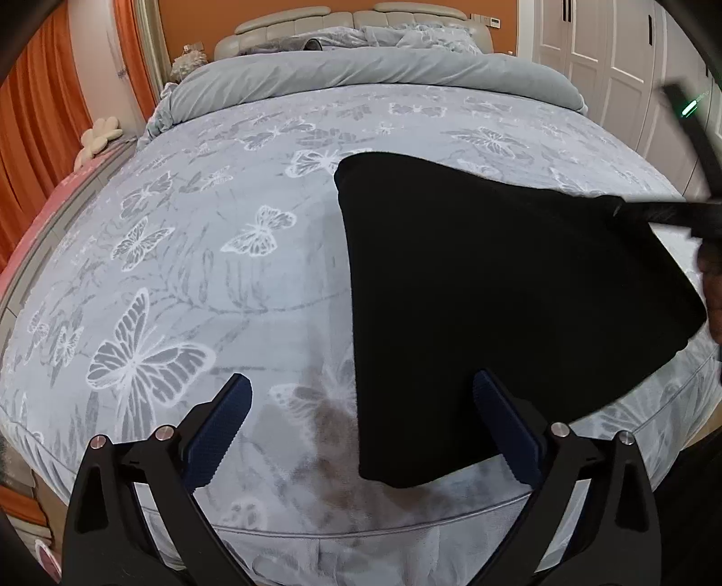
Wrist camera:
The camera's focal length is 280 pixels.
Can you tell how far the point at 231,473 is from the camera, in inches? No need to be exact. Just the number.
5

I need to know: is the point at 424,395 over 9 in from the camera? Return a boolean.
False

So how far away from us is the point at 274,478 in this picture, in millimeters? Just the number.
121

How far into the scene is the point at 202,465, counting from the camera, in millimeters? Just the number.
64

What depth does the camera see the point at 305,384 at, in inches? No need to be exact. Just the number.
6

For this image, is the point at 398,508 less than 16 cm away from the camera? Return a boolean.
True

